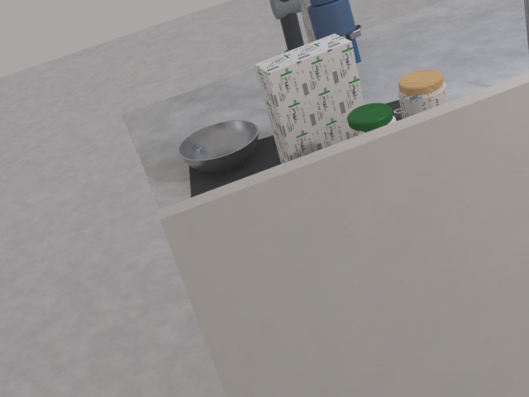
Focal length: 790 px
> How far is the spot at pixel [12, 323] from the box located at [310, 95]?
6.1 feet
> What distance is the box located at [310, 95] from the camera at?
4.3 feet
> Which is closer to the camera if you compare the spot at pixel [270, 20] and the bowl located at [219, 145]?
the bowl located at [219, 145]
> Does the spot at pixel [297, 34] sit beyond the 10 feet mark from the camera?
no
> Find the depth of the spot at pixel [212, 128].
5.1 feet
